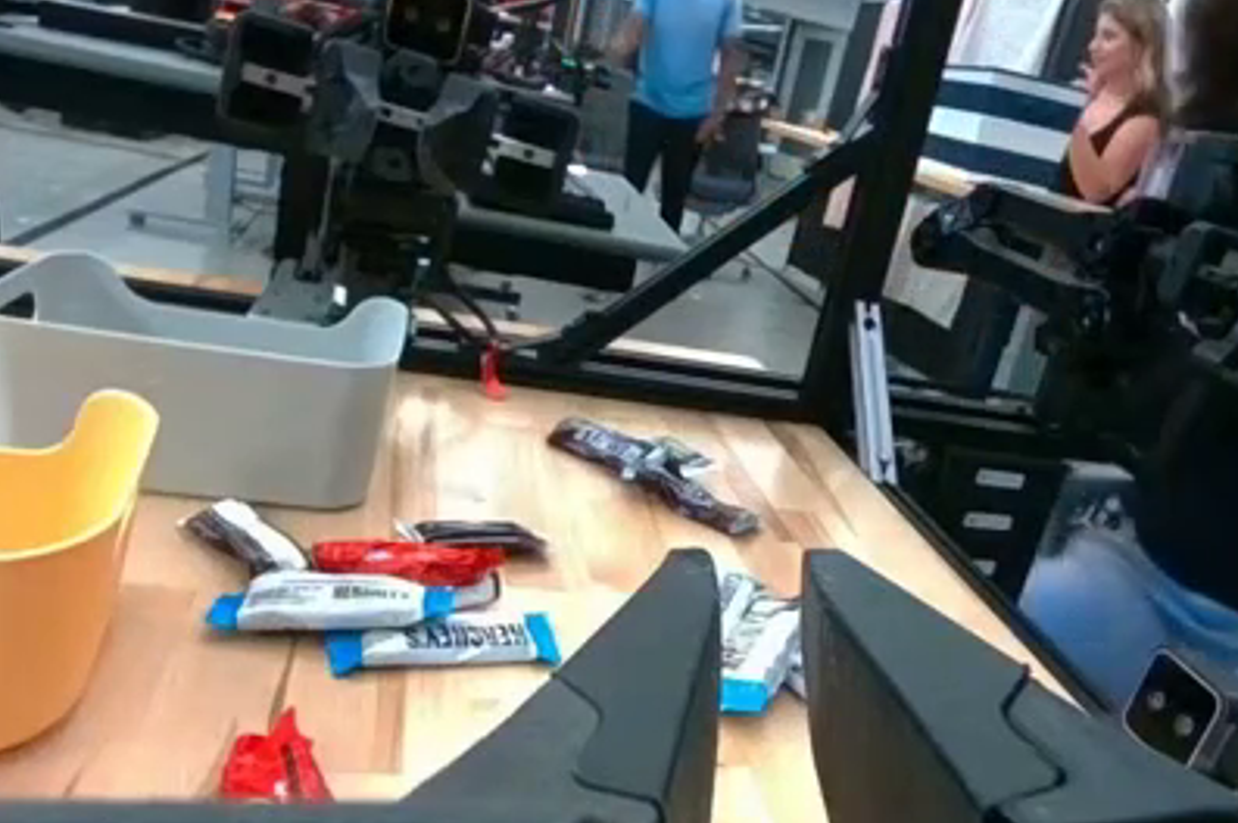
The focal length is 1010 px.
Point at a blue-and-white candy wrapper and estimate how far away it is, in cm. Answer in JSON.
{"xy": [478, 637], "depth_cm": 40.1}
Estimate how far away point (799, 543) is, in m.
0.551
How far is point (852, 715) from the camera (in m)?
0.085
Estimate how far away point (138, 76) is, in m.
0.996
